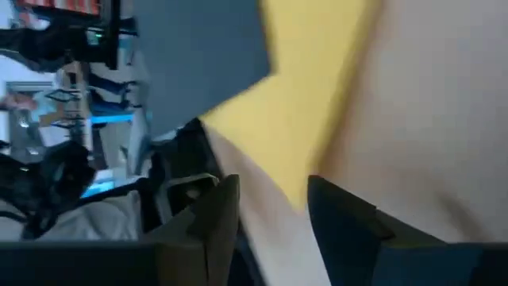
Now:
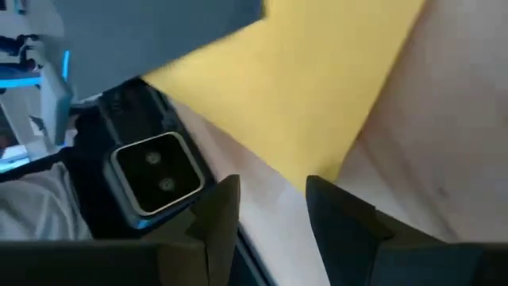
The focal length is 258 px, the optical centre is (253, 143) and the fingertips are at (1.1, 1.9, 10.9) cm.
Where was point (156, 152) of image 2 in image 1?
[196, 188]
